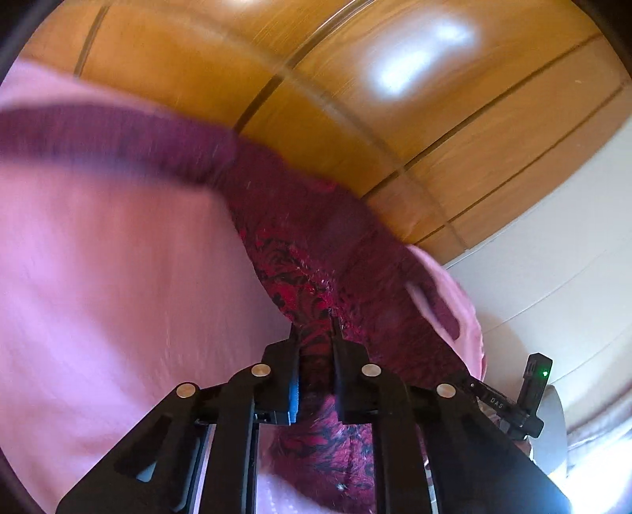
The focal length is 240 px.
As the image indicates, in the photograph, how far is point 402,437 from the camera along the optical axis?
0.154 ft

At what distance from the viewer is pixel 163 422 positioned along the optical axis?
4.8 centimetres

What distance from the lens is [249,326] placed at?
0.233 meters

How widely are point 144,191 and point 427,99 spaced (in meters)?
0.573

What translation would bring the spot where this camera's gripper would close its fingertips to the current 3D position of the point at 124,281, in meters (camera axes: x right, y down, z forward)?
(-0.161, -0.018, 0.028)

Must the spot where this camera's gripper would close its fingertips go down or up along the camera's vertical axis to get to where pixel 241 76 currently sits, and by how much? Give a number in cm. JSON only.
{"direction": "up", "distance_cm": 37.2}

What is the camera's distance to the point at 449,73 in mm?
362

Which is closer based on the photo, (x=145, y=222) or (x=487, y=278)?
(x=145, y=222)

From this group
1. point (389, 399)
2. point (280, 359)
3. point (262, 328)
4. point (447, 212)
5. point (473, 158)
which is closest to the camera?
point (389, 399)

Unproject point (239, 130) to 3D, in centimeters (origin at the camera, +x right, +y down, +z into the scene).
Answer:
(-15.6, -27.1, 43.4)

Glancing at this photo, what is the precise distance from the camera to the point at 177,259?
21.4 cm

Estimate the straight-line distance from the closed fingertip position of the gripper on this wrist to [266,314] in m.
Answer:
0.140

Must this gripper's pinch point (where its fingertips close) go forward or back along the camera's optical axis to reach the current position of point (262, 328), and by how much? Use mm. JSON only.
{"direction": "forward", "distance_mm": 113}

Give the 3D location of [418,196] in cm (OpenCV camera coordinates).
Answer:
(32.5, -20.5, 69.6)

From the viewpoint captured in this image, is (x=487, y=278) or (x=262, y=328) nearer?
(x=262, y=328)

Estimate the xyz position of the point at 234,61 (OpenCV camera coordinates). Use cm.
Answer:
(-14.2, -35.3, 30.3)

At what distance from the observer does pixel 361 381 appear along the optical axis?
74 millimetres

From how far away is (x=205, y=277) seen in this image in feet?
0.750

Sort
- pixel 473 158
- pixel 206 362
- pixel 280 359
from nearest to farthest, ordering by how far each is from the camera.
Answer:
pixel 280 359 < pixel 206 362 < pixel 473 158

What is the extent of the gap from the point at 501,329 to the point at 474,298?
22.5 centimetres

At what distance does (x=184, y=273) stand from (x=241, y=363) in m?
0.102

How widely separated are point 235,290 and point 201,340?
70 millimetres

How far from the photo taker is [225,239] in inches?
10.74

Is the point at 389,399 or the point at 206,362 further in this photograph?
the point at 206,362

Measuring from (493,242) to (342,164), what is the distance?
938mm

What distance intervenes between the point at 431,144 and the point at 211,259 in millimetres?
592

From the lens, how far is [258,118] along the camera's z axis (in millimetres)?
421
